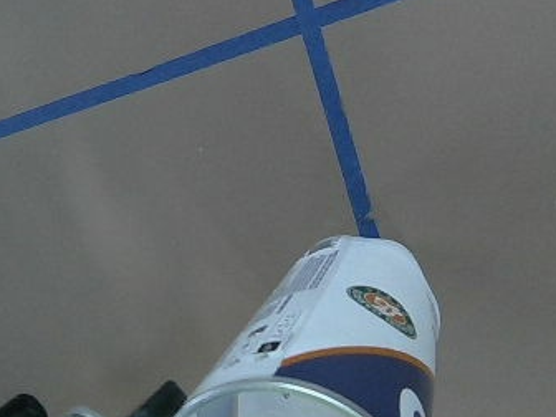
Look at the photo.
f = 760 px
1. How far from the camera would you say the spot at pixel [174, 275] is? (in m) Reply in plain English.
Its depth is about 0.431 metres.
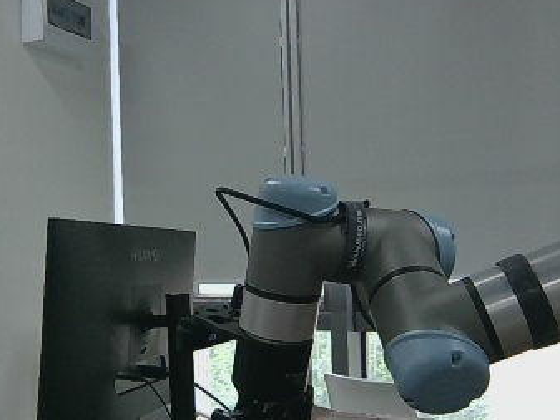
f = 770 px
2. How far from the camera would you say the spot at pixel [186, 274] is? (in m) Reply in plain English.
Its depth is about 1.464 metres.
